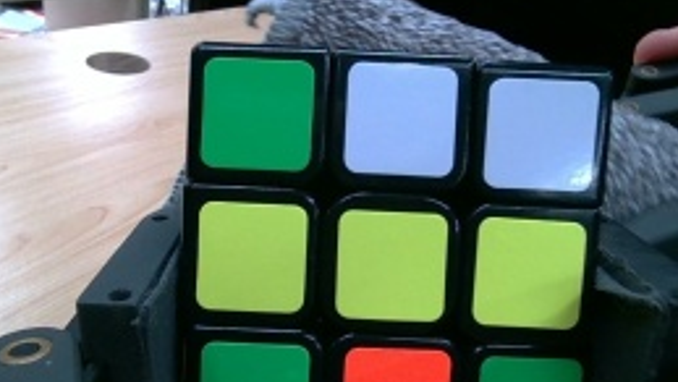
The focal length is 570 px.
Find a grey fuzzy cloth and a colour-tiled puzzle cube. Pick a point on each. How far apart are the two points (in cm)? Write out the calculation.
Grey fuzzy cloth: pixel (650, 166), depth ≈ 13.7 cm
Colour-tiled puzzle cube: pixel (393, 197), depth ≈ 8.3 cm
Gap across the image ≈ 7.1 cm
Depth gap = 13.7 − 8.3 = 5.4 cm
Total distance = √(gap across the image² + depth gap²) = √(7.1² + 5.4²) = 8.9 cm
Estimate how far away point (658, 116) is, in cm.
15.9
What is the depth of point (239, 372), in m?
0.086
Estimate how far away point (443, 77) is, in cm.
8.1
